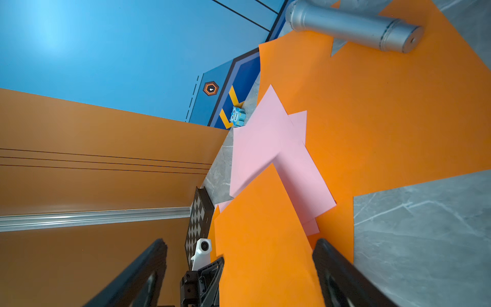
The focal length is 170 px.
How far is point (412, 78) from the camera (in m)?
0.20
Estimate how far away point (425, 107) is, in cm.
18.9
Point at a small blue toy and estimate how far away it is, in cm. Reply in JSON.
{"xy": [237, 116], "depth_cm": 54.2}
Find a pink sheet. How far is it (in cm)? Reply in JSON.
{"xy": [268, 141], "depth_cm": 42.5}
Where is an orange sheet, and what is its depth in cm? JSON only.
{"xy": [399, 115], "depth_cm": 20.8}
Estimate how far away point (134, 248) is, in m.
0.82
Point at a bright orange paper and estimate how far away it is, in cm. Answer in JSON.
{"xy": [270, 274], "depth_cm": 25.2}
